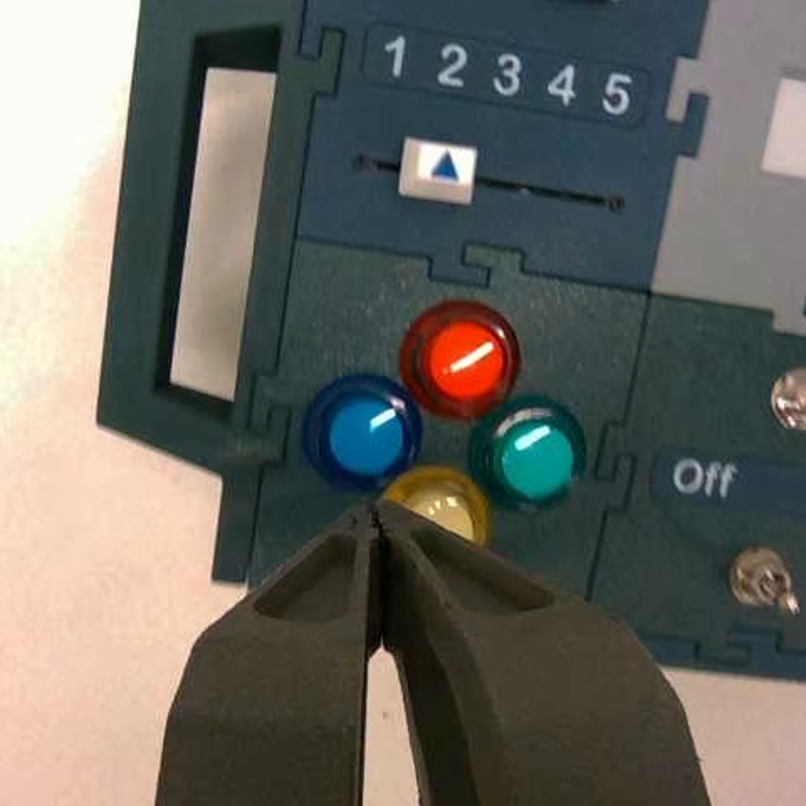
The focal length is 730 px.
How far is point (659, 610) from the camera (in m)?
0.215
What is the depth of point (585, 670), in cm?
7.4
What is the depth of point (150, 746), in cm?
30.9
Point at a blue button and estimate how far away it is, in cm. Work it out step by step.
Position in the image: (361, 434)
Edge pixels: (313, 465), (409, 396)
Size in the image = √((409 - 313)² + (465 - 396)²) = 118 px
Real size ≈ 3.2 cm
Distance = focal length × real size / size in the image = 730 × 3.2 / 118 = 19.8 cm
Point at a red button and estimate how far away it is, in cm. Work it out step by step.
Position in the image: (459, 356)
Edge pixels: (414, 395), (506, 321)
Size in the image = √((506 - 414)² + (395 - 321)²) = 118 px
Real size ≈ 3.1 cm
Distance = focal length × real size / size in the image = 730 × 3.1 / 118 = 19.2 cm
